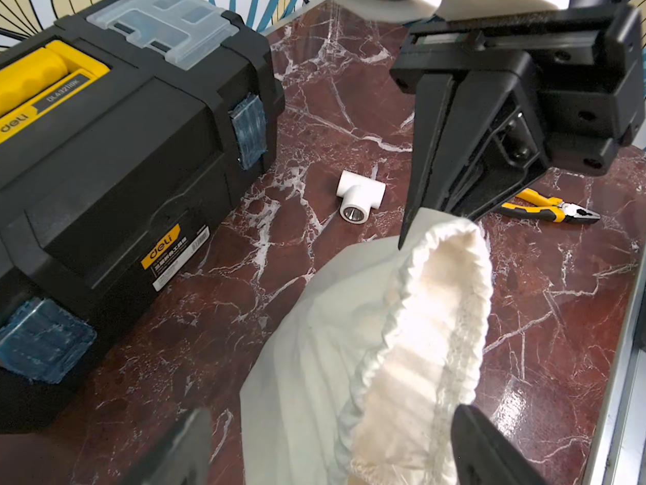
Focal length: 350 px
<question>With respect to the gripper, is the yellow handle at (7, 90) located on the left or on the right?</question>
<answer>left</answer>
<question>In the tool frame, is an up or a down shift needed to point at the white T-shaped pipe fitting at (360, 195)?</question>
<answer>down</answer>
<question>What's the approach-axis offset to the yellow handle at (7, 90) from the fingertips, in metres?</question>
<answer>0.25m</answer>
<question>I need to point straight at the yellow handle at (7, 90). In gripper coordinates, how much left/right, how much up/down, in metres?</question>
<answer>0.27m left, then 0.05m up</answer>
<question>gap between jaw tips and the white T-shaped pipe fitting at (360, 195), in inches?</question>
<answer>14in</answer>
